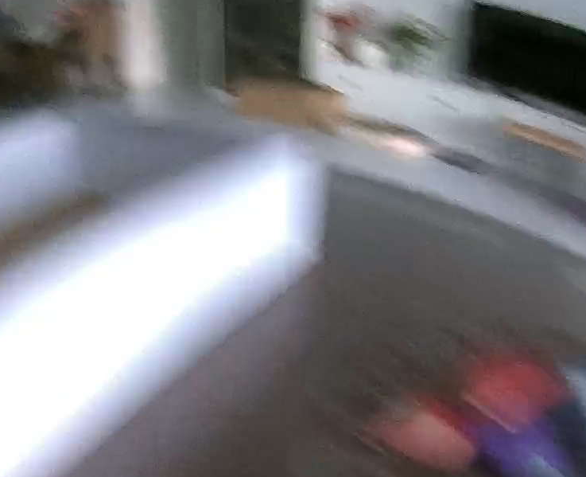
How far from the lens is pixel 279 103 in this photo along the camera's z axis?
117.15 inches

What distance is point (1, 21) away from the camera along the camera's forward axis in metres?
3.898

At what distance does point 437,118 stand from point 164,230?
2885mm

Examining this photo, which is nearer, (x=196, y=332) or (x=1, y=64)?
(x=196, y=332)

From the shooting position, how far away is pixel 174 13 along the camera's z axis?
12.280 ft

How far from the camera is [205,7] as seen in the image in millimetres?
3462

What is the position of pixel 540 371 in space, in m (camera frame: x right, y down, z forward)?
(0.184, 0.084, 0.316)

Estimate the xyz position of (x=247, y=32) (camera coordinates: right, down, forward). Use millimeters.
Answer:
(-280, -1553, 3398)

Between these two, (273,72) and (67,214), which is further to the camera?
(273,72)

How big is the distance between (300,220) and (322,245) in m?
0.046

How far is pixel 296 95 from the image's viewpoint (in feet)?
9.519

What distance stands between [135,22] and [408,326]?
4330mm

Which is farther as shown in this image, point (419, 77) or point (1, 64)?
point (1, 64)

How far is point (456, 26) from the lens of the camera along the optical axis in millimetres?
2754

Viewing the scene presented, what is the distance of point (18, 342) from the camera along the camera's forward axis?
199 millimetres

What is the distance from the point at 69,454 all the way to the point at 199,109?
3.287 meters

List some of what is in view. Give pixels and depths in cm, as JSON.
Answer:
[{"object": "dark desk", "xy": [207, 470], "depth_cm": 22.2}]

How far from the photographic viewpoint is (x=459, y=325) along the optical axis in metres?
0.357
